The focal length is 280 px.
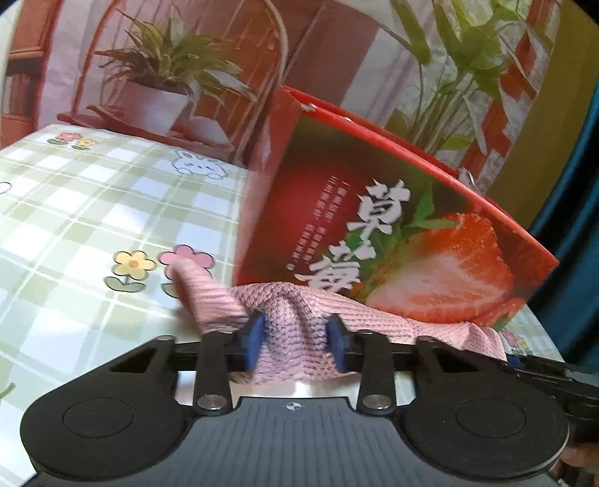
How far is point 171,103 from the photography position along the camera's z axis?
433 millimetres

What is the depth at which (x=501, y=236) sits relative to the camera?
175 mm

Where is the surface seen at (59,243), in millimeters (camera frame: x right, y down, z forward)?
(-186, -4, 163)

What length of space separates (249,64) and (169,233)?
363 mm

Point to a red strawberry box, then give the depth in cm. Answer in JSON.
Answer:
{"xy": [411, 239], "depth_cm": 17.1}

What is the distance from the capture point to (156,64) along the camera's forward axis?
0.38 metres

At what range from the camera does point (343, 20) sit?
37.4 cm

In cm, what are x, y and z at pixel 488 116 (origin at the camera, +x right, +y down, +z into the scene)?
(43.5, -29.4, 45.0)

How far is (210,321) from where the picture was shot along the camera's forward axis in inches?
5.44

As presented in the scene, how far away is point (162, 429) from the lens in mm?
46

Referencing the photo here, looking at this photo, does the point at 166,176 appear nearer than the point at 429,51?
Yes

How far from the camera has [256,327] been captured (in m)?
0.12

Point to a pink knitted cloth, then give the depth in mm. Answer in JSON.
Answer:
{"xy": [411, 326], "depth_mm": 194}

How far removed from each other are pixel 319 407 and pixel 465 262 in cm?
18.4

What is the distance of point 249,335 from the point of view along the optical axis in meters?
0.10

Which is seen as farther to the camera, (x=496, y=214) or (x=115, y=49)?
(x=115, y=49)

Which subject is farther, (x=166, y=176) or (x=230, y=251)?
(x=166, y=176)

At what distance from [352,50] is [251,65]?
7.51 inches

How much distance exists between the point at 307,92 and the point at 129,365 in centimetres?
51.7
